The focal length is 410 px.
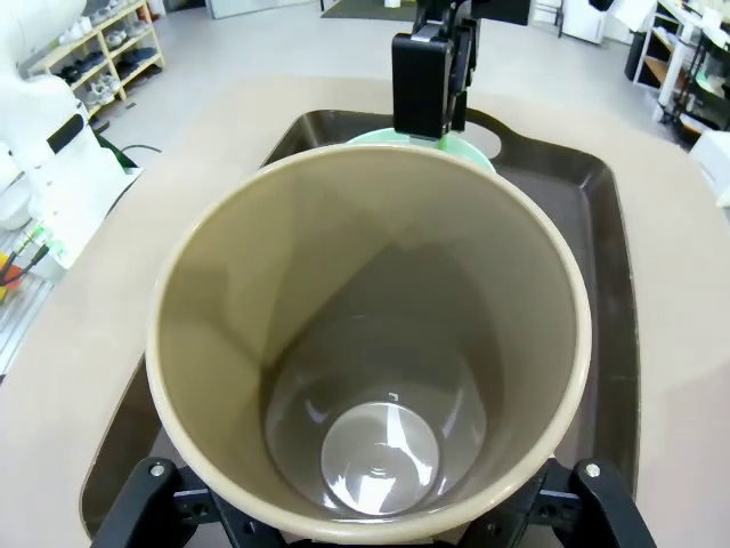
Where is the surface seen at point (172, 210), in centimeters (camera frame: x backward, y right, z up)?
(-33.9, -17.7, 6.5)

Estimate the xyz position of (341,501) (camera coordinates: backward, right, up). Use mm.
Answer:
(-143, -11, -83)

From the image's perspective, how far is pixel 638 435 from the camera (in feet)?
0.587

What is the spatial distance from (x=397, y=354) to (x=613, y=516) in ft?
0.319

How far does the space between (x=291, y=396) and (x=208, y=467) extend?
0.274 ft

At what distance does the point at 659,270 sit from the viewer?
0.906 ft

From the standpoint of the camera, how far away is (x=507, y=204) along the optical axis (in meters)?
0.095

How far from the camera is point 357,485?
146 millimetres

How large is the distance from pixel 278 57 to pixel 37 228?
97.36 inches

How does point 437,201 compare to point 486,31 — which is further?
point 486,31

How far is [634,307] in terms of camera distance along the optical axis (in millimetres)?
226

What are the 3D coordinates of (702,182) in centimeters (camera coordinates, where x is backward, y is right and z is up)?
(-34.2, 36.6, 11.2)

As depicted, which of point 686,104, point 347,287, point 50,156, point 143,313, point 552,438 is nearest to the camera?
point 552,438

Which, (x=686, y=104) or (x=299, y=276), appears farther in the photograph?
(x=686, y=104)

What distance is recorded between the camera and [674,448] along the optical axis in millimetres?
196

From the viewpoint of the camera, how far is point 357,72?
7.385 feet

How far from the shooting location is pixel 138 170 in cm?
59.4

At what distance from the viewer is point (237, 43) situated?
2685 mm

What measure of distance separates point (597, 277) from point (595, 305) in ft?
0.077

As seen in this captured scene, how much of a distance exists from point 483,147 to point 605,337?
0.663 ft

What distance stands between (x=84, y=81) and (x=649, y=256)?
3033 millimetres

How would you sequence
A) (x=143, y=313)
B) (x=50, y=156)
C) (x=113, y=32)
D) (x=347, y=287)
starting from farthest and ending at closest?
(x=113, y=32), (x=50, y=156), (x=143, y=313), (x=347, y=287)

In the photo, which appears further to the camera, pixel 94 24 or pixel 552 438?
pixel 94 24
